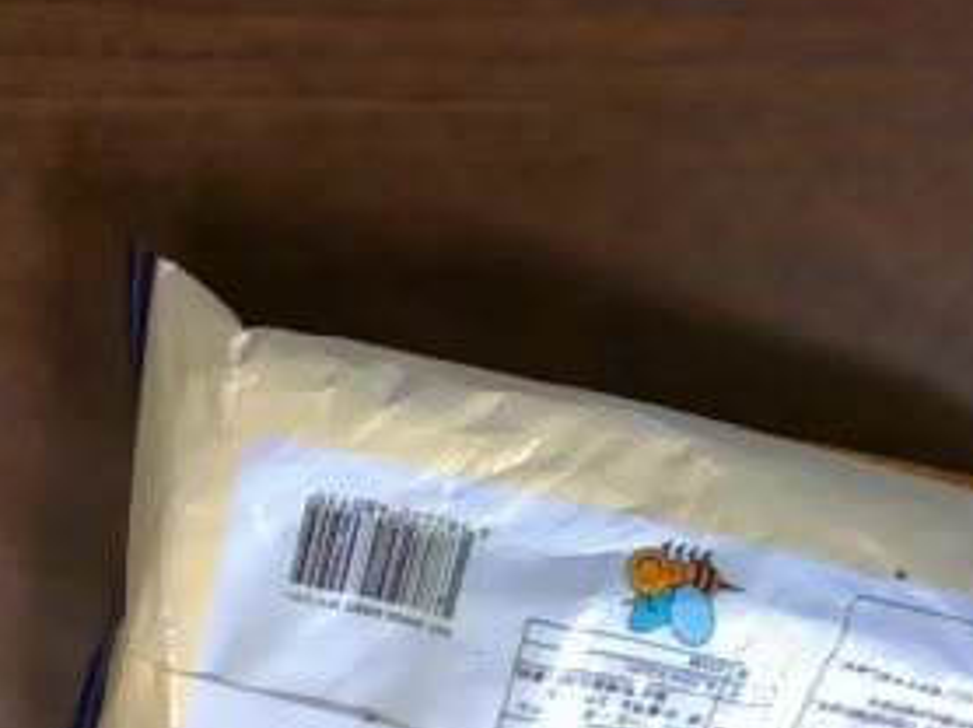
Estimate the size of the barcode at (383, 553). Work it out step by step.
Physical span ≈ 2.4 cm
Opposite edges: (298, 534), (462, 571)
Span in pixels = √((462 - 298)² + (571 - 534)²) = 168 px
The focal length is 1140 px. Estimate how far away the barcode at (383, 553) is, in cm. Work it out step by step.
Distance from the camera = focal length × physical span / span in pixels = 1140 × 2.4 / 168 = 16.3 cm
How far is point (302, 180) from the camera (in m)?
0.182
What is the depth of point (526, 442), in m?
0.165
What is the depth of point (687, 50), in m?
0.178
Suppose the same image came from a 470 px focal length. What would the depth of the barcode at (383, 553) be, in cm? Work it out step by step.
Distance from the camera = focal length × physical span / span in pixels = 470 × 2.4 / 168 = 6.7 cm
